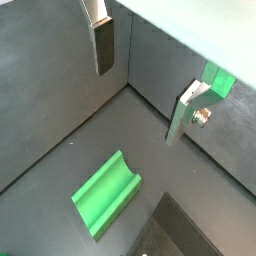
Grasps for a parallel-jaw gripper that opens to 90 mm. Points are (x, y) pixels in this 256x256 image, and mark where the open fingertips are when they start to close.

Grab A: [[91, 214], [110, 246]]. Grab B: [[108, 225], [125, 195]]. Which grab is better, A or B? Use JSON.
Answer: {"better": "A", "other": "too_narrow"}

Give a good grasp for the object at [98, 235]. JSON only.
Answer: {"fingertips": [[111, 199], [124, 219]]}

